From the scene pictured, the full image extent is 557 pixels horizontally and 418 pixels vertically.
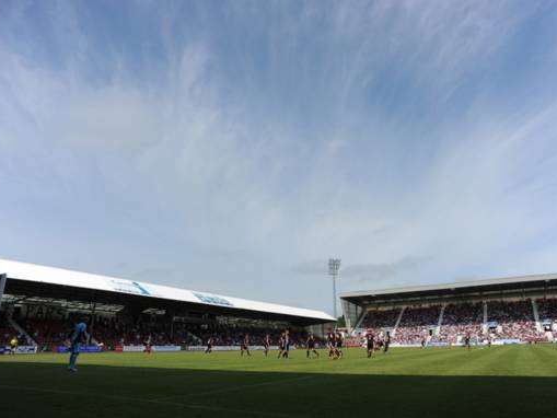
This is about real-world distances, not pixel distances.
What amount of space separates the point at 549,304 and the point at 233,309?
2182 inches

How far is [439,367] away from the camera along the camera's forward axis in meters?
18.7

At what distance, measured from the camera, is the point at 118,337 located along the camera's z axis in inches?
2117

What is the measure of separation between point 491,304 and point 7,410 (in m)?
85.5

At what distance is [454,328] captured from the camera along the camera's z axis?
72267 millimetres

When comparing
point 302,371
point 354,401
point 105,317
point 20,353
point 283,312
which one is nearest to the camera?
point 354,401

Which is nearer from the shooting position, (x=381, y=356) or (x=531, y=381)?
(x=531, y=381)

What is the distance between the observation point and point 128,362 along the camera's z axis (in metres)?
24.6

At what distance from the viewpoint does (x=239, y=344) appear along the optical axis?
67335mm

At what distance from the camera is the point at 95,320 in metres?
59.1

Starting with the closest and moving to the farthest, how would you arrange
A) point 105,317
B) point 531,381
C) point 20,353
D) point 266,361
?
point 531,381
point 266,361
point 20,353
point 105,317

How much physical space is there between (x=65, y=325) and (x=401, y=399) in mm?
53473

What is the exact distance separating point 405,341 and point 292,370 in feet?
191

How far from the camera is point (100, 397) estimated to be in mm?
9521

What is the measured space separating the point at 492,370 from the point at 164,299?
43943 mm

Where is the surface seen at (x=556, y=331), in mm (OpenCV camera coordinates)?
(43382, 19056, 62576)

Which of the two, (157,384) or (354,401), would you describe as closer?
(354,401)

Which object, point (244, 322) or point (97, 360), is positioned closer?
point (97, 360)

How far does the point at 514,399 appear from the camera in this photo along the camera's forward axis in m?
8.66

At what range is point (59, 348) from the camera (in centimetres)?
4463

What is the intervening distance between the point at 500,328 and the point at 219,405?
72.8 meters

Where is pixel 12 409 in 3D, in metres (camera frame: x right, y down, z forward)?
(-4.90, 3.70, 7.76)

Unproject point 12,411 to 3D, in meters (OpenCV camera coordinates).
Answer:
(-4.75, 3.64, 7.54)
